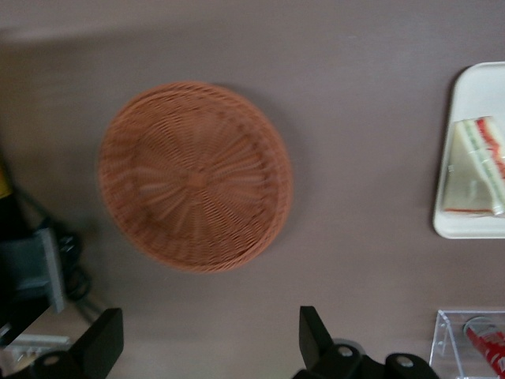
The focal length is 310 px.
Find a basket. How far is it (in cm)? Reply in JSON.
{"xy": [195, 177], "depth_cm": 49.6}
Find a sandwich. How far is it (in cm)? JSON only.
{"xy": [474, 166], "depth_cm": 45.1}
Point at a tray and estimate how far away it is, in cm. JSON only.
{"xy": [473, 224], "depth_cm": 49.7}
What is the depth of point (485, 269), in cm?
52.1
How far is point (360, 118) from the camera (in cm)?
45.9
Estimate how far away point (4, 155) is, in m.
0.524
